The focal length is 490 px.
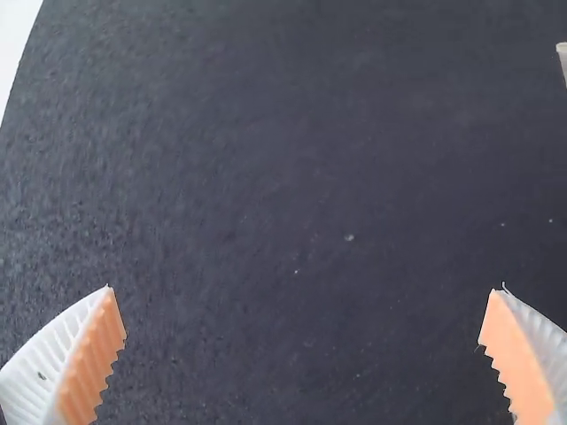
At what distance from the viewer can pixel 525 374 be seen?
9.7cm

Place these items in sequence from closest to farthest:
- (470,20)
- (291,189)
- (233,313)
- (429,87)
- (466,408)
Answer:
(466,408) < (233,313) < (291,189) < (429,87) < (470,20)

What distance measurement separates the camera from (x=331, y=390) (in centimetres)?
25.2

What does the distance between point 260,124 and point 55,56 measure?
0.759ft

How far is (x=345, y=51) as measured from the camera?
339mm

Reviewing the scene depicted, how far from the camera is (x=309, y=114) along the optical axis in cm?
32.0

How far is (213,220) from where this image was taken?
0.972 ft

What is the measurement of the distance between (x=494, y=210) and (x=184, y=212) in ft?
0.635

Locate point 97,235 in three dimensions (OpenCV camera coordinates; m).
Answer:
(-0.139, 0.009, 0.300)

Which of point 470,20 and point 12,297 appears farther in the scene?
point 470,20

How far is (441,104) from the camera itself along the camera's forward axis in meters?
0.315

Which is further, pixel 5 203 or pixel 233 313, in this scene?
pixel 5 203

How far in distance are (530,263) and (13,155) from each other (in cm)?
39.5

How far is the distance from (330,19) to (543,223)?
22.1cm

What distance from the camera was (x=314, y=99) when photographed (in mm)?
324

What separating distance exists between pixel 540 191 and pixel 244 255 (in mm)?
194

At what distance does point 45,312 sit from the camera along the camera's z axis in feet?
0.925

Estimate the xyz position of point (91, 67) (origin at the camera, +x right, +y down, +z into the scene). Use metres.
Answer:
(-0.183, -0.131, 0.362)

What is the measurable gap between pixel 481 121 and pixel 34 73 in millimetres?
388

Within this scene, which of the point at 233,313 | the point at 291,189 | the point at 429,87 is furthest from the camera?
the point at 429,87

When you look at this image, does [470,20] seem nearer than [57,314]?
No

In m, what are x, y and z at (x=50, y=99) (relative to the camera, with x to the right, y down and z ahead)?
(-0.219, -0.105, 0.354)

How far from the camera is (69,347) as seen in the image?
0.098 meters
